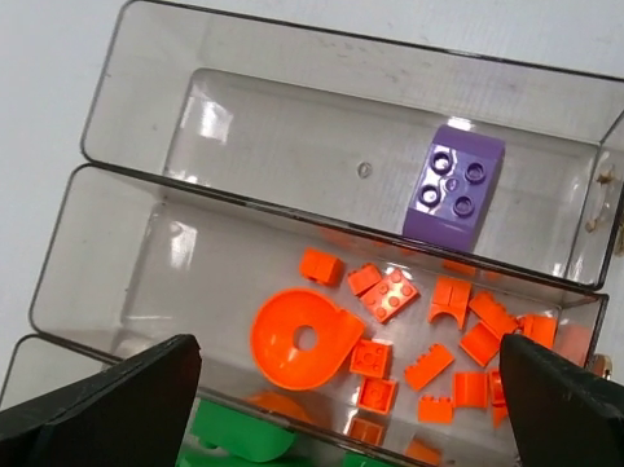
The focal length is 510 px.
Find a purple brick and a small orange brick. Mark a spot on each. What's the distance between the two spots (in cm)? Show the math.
Purple brick: at (462, 163), depth ≈ 22.8 cm
Small orange brick: at (370, 355), depth ≈ 23.7 cm
Gap in the image plane ≈ 9.7 cm
Depth gap = 23.7 − 22.8 = 0.9 cm
Distance = √(gap in the image plane² + depth gap²) = √(9.7² + 0.9²) = 9.7 cm
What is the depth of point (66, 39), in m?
0.30
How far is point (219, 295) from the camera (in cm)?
26.8
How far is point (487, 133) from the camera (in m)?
0.25
